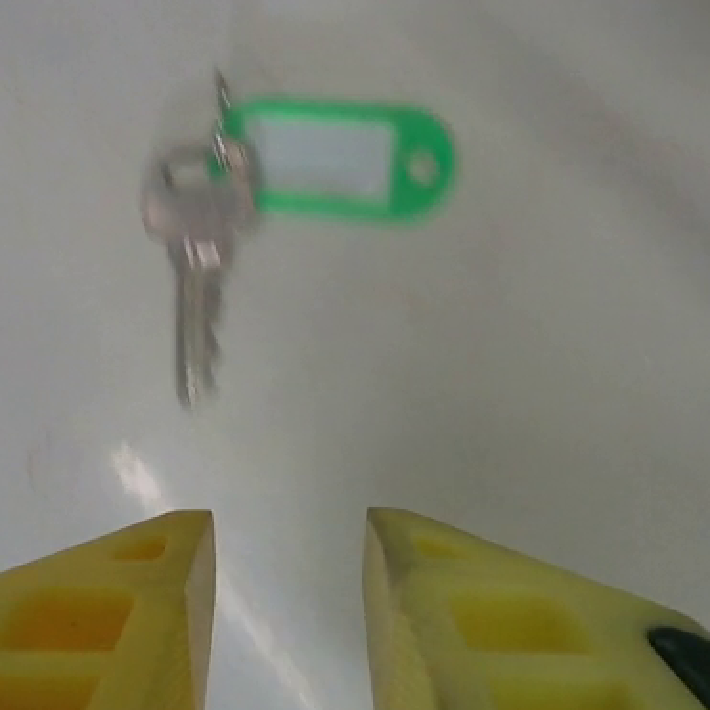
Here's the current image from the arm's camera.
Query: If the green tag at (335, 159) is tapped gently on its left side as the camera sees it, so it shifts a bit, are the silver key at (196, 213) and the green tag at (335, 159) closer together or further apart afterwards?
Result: further apart
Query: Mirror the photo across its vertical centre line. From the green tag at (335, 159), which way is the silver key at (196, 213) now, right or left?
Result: right
